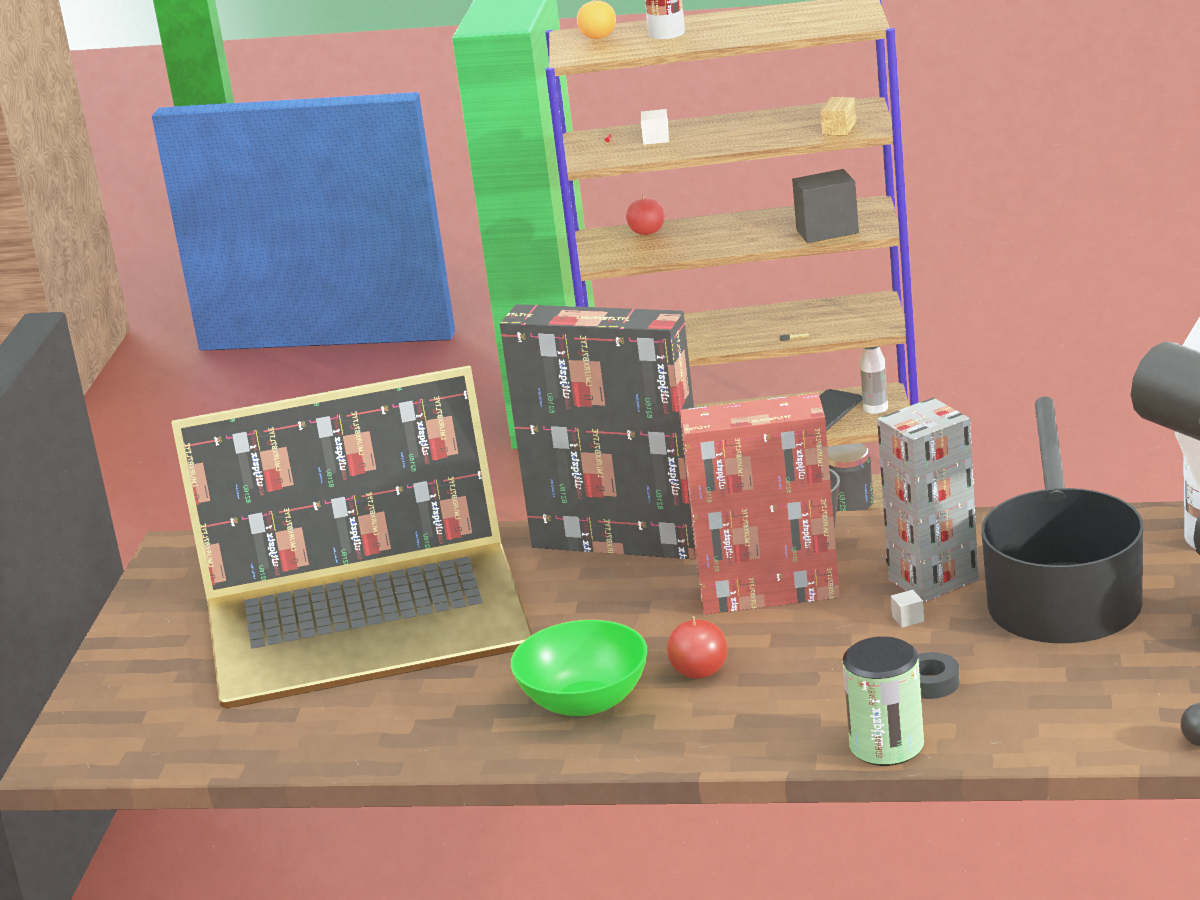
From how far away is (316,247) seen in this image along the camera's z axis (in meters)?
5.425

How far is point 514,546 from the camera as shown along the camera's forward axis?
3064 millimetres

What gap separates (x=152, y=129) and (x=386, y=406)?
13.400 ft

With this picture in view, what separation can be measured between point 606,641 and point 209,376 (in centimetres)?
282.2

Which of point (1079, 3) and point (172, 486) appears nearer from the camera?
point (172, 486)

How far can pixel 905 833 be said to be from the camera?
3.779 metres

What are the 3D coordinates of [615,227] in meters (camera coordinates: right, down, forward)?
(0.027, -0.383, 4.486)

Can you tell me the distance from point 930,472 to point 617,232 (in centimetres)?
175.8

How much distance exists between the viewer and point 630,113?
21.614ft

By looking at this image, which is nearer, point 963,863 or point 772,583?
point 772,583

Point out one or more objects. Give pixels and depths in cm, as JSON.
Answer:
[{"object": "cube", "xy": [907, 608], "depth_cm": 280.0}, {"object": "laptop", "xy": [347, 537], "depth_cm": 302.3}]

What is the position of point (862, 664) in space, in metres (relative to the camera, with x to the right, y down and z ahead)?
(0.257, 0.210, 2.549)

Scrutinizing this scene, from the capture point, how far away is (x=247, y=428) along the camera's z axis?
2.979 m

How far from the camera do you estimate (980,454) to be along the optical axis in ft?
15.667

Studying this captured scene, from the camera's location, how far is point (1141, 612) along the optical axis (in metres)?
2.781

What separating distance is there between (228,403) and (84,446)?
1364 millimetres

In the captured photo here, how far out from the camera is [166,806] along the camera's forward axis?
8.887ft

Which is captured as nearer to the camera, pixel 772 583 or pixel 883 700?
pixel 883 700
